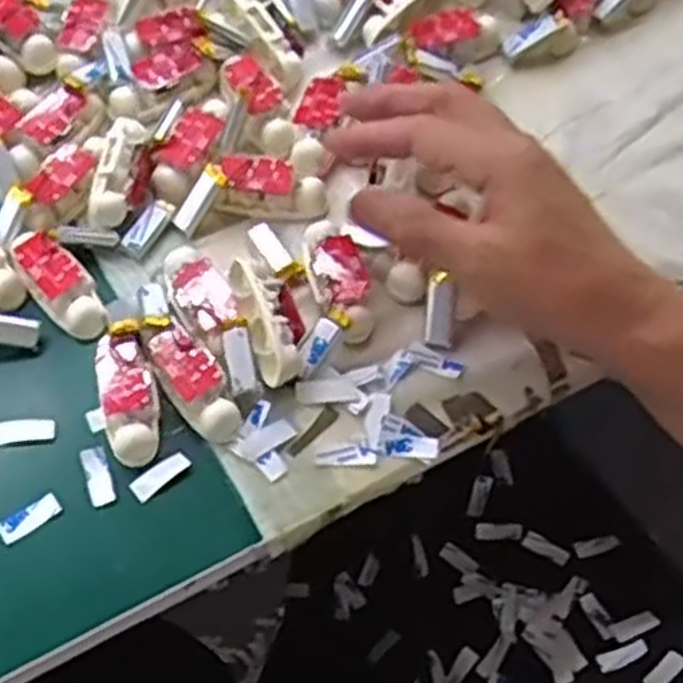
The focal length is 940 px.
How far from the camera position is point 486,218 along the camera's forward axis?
0.392m

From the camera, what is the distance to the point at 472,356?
443 millimetres

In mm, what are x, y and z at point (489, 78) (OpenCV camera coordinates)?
(78, -140, 527)

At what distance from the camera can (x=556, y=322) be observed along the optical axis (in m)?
0.392

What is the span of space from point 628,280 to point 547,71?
0.676 feet

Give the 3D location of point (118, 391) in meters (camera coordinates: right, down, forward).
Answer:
(-0.098, 0.022, 0.405)

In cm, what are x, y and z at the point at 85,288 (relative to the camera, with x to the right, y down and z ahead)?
(-12.1, -2.5, 43.7)

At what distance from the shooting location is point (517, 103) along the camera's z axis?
1.734 feet

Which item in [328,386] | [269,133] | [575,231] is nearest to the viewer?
[575,231]

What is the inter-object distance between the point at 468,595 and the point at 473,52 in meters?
0.309

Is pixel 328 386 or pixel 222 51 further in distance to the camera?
pixel 222 51

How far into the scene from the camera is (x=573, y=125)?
0.529 metres

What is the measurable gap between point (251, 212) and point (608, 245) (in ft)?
0.578

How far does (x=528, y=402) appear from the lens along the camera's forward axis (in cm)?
43.9

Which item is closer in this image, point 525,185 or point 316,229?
point 525,185

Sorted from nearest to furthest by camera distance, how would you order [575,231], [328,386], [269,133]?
[575,231] < [328,386] < [269,133]

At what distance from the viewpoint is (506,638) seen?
1.751 ft

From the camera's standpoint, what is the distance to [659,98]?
0.533m

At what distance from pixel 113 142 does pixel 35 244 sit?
0.067 meters

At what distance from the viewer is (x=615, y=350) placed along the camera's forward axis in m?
0.390

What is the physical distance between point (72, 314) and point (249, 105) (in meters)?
0.144

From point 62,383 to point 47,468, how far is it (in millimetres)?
45
